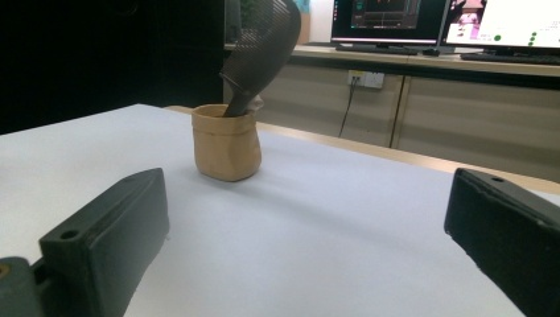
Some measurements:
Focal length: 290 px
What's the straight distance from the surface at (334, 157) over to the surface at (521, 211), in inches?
14.0 in or so.
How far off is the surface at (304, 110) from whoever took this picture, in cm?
The surface at (304, 110) sits about 167.2 cm away.
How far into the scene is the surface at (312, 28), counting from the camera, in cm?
219.1 cm, roughly.
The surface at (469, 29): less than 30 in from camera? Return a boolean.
False
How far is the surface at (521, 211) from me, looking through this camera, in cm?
Maybe 6.5 cm.
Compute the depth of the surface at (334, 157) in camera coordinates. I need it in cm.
Depth: 42.0 cm.
